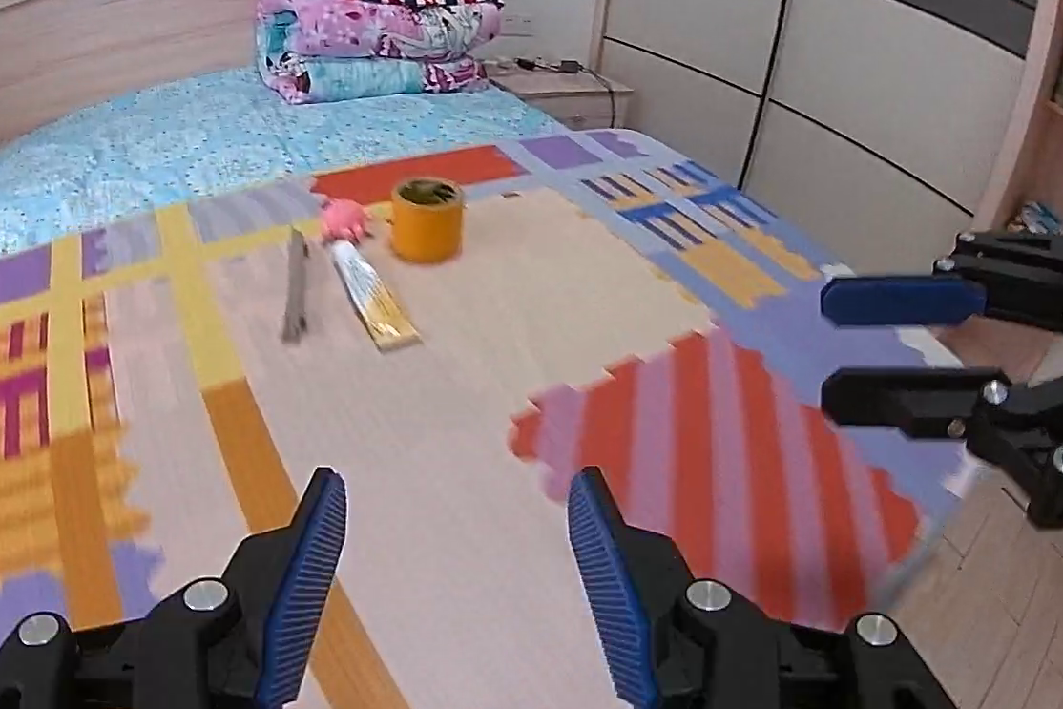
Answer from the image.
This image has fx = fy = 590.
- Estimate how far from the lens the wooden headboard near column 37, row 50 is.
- roughly 127.9 cm
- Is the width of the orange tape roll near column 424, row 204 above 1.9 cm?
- yep
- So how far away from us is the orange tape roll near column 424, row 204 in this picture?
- roughly 37.7 cm
